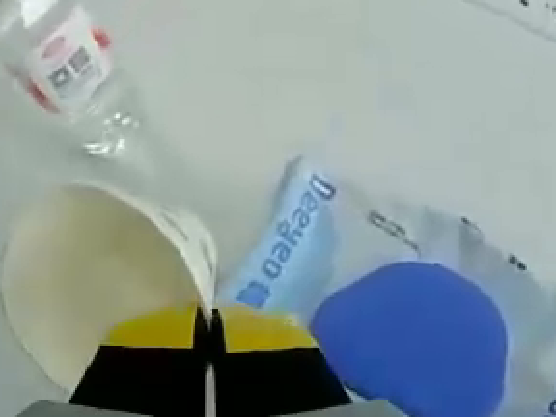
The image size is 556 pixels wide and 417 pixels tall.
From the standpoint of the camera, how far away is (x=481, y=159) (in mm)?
227

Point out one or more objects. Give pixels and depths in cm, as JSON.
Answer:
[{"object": "paper cup", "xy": [91, 277], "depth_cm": 11.3}]

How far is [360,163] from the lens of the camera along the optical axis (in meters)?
0.235

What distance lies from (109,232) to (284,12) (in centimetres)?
24.0

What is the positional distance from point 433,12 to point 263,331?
0.271 meters

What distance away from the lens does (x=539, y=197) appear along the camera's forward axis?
0.214m

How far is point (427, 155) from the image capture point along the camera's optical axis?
0.233m

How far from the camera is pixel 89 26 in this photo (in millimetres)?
172

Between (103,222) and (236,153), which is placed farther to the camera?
(236,153)

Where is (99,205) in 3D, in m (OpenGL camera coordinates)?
(-0.051, 0.000, -0.111)

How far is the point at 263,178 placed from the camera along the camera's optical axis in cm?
23.9

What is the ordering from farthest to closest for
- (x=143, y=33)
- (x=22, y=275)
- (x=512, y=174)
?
(x=143, y=33), (x=512, y=174), (x=22, y=275)

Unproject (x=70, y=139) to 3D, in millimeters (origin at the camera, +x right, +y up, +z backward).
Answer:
(-148, 46, -263)

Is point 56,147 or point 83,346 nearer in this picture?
point 83,346

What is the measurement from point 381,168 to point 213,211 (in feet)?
0.329

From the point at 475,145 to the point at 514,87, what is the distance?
0.060 metres

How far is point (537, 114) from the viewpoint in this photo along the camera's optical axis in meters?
0.231

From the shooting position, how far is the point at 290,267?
0.204m
